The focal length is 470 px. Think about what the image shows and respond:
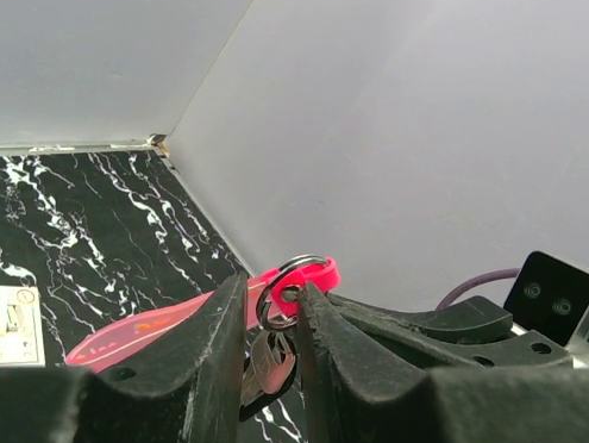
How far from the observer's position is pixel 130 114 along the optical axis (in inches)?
29.45

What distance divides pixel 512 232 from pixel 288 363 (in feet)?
1.59

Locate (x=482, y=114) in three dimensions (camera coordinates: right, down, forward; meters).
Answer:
(0.224, -0.127, 0.567)

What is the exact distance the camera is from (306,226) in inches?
28.23

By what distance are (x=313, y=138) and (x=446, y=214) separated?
8.66 inches

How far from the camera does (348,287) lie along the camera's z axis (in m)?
0.69

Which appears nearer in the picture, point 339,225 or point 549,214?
point 549,214

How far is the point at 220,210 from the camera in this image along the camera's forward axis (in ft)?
2.63

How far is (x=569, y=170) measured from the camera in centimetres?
52.7

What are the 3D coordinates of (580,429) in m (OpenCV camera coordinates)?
(0.019, 0.014, 0.032)

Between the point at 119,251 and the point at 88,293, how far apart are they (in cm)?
8.5

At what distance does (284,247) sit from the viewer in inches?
29.25

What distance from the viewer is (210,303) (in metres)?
0.12

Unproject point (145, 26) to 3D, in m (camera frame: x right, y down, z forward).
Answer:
(-0.204, -0.266, 0.634)

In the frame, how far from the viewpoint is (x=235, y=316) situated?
0.11 meters

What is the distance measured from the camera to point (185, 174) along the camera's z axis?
32.81 inches

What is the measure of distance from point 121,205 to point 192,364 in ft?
2.04

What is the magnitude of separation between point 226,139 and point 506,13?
441mm

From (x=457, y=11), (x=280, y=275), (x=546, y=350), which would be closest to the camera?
(x=280, y=275)

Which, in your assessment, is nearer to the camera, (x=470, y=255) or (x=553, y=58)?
(x=553, y=58)

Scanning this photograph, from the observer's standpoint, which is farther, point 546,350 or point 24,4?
point 24,4

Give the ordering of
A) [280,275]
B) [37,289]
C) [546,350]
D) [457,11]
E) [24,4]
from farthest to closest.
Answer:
[457,11]
[24,4]
[37,289]
[546,350]
[280,275]

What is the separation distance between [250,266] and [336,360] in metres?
0.68
